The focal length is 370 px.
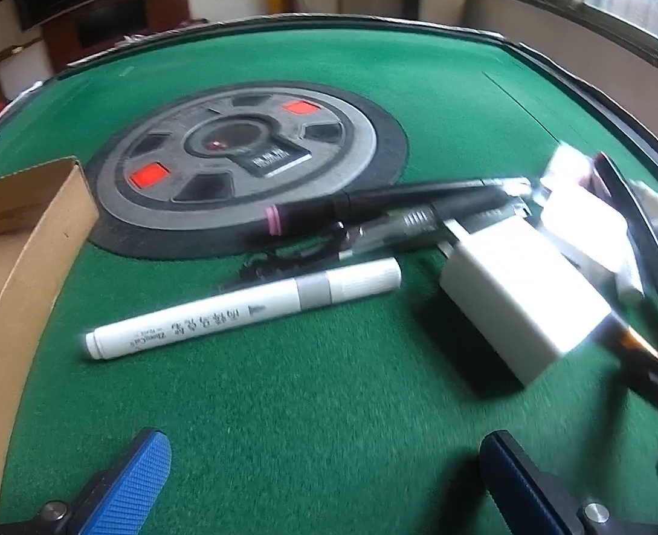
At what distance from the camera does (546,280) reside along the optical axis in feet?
0.449

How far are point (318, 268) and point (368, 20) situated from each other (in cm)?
59.0

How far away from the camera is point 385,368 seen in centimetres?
14.1

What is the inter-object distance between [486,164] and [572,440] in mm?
195

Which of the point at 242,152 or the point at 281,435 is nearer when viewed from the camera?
the point at 281,435

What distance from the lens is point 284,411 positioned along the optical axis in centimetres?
12.8

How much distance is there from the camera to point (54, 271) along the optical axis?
15.7cm

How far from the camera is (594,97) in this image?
0.395 m

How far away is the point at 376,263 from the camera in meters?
0.165

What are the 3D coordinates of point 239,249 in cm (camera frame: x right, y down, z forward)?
(-4.5, -1.0, 18.4)

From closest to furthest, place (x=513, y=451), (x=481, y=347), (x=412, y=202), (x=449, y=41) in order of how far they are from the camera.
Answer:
(x=513, y=451), (x=481, y=347), (x=412, y=202), (x=449, y=41)

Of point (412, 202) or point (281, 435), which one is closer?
point (281, 435)

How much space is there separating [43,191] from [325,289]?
0.206 meters

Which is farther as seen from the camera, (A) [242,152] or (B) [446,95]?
(B) [446,95]

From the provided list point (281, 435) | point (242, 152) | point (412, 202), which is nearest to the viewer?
point (281, 435)

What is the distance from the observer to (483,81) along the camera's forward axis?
39.1 centimetres

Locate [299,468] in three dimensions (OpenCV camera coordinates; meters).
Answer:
(-0.010, 0.069, 0.114)

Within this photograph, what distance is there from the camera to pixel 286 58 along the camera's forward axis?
16.26 inches

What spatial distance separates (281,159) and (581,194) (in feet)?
0.626

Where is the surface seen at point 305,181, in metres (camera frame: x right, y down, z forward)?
(-0.014, -0.052, 0.222)

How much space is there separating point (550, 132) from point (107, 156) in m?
0.405

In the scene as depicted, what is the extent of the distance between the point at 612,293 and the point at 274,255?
0.190 metres

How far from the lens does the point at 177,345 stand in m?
0.146
